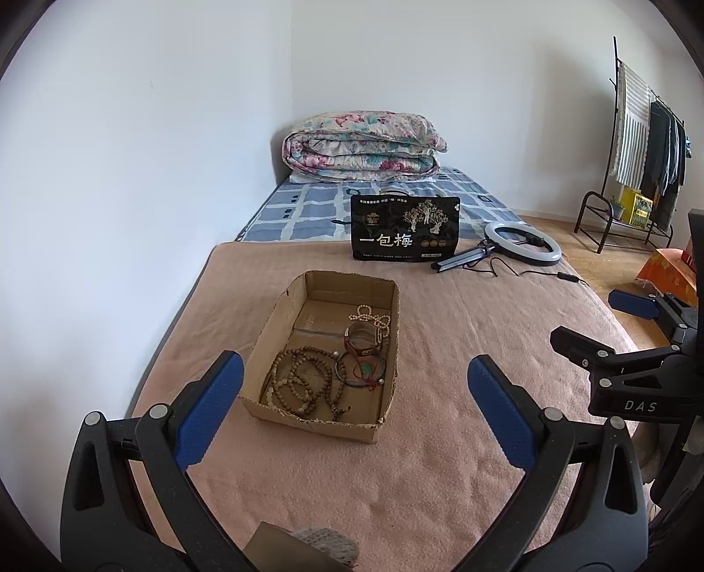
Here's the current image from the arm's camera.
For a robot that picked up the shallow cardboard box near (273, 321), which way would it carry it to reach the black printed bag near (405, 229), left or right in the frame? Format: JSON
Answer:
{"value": "right"}
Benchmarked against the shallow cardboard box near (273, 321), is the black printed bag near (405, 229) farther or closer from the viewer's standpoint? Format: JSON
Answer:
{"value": "farther"}
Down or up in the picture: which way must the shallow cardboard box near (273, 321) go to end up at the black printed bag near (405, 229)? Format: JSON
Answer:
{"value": "up"}
